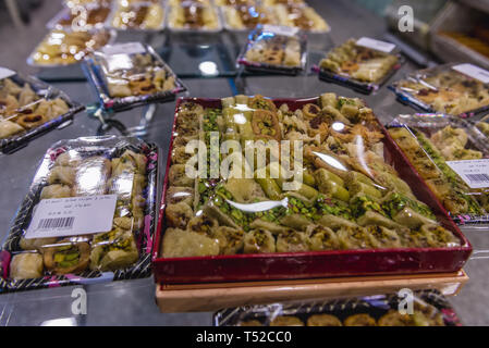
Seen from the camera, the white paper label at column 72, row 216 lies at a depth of 274mm.
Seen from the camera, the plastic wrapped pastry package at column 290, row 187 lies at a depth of 285mm.
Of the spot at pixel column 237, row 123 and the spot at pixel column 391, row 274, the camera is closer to the spot at pixel column 391, row 274.
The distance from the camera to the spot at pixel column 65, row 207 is 279mm.
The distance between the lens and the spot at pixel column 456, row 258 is 250mm.
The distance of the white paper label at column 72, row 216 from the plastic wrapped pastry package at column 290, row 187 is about 155mm.
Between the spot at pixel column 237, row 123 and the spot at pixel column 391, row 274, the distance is 165mm.
